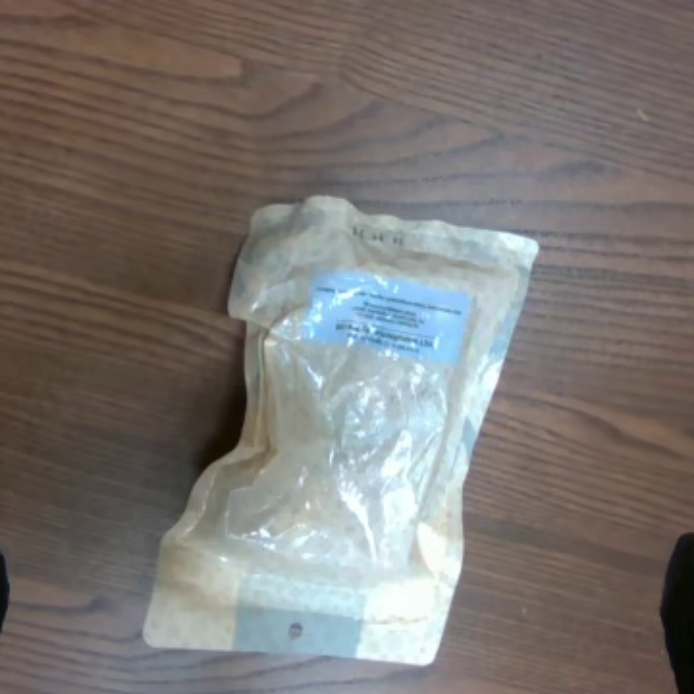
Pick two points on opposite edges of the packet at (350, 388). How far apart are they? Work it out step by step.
True size ≈ 22.3 cm
Opposite edges: (287, 652), (391, 219)
Apparent size = √((391 - 287)² + (652 - 219)²) = 445 px
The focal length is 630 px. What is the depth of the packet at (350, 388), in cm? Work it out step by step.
Distance = focal length × true size / apparent size = 630 × 22.3 / 445 = 31.6 cm
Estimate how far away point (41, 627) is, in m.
0.34
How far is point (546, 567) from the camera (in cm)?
33.9
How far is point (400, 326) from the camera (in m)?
0.28
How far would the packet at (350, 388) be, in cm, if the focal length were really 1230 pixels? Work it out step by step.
Distance = focal length × true size / apparent size = 1230 × 22.3 / 445 = 61.6 cm
